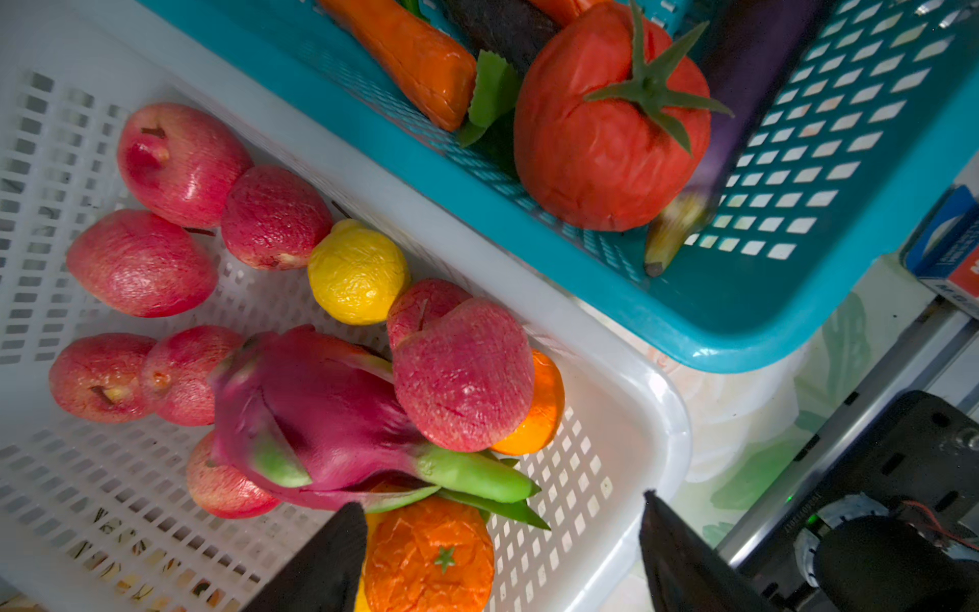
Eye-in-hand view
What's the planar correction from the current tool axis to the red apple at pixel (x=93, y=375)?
Left 24.1 centimetres, down 3.3 centimetres
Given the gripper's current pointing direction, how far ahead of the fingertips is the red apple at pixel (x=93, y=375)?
11.2 centimetres
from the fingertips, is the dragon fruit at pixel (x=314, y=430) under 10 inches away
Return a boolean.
True
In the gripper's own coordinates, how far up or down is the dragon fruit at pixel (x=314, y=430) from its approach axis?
Down 2.7 centimetres
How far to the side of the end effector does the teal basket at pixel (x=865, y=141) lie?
Right 13.3 centimetres
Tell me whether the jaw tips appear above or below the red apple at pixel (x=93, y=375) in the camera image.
Below
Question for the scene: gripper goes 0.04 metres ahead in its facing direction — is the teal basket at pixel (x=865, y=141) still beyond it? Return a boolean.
True
